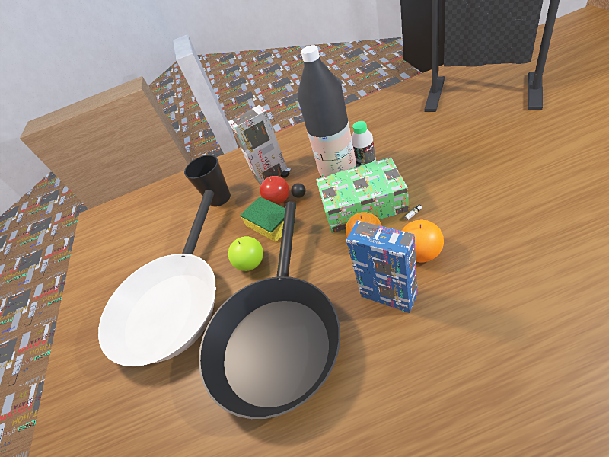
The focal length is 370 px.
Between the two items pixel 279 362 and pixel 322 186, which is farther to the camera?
pixel 322 186

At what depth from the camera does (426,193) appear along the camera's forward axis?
777 mm

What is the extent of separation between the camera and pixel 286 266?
685 mm

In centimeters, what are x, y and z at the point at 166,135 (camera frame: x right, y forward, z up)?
(-82.9, 220.1, 55.5)

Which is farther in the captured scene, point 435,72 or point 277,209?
point 435,72

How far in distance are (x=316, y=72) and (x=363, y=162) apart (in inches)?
10.37

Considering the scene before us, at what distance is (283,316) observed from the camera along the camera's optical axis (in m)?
0.664

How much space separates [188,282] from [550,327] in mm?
654

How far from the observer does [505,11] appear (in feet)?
2.590

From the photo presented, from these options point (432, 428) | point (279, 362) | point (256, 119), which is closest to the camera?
point (432, 428)

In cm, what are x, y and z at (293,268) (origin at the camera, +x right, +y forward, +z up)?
(-2.2, 73.5, -8.0)

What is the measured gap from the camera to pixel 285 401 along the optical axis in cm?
56.4

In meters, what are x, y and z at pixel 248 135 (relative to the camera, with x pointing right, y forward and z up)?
(-0.128, 0.841, 0.212)

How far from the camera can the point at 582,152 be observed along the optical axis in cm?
74.4

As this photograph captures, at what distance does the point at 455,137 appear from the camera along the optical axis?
87.1cm

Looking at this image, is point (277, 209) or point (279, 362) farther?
point (277, 209)

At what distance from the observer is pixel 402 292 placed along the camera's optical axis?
1.873 feet

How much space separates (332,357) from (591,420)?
0.336 metres

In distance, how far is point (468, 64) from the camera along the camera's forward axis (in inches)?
35.15

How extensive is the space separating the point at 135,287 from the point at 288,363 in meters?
0.386

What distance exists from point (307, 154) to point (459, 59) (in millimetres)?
438

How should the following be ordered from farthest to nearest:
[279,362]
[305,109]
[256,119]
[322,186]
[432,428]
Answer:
[256,119]
[322,186]
[305,109]
[279,362]
[432,428]

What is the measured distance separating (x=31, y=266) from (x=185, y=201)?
1903mm
